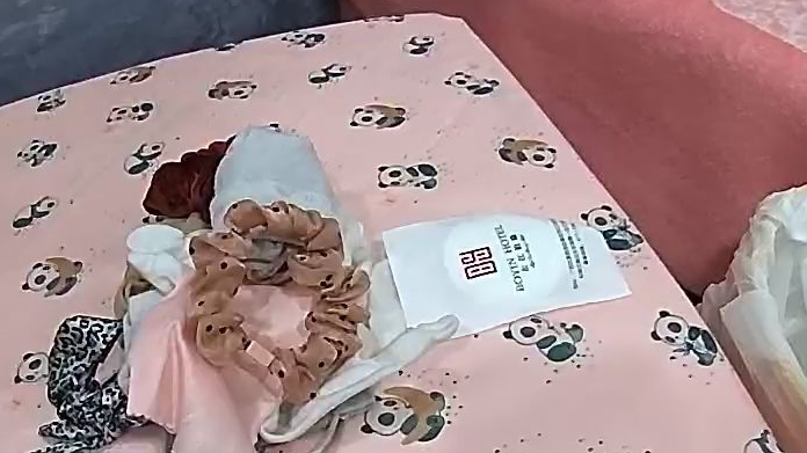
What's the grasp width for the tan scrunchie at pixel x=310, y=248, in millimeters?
72
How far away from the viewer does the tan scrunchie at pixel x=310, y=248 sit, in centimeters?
27.2
